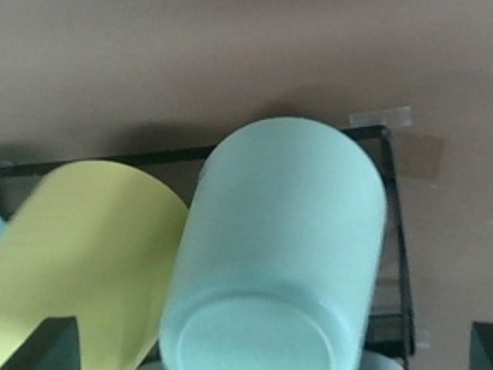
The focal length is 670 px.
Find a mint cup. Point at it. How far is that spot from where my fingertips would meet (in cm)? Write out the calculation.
Where the fingertips would meet: pixel (280, 336), depth ≈ 16.4 cm
Mint cup: pixel (279, 281), depth ≈ 18.5 cm
Ahead = object depth - fingertip depth = 18.5 - 16.4 = 2.1 cm
Right of the fingertips ≈ -0.2 cm
Down from the fingertips ≈ -0.8 cm
Total distance = sqrt(ahead^2 + right^2 + down^2) = sqrt(2.1^2 + (-0.2)^2 + (-0.8)^2) = 2.3 cm
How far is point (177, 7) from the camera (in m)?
0.320
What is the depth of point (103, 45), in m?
0.328
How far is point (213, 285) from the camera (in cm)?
18.7
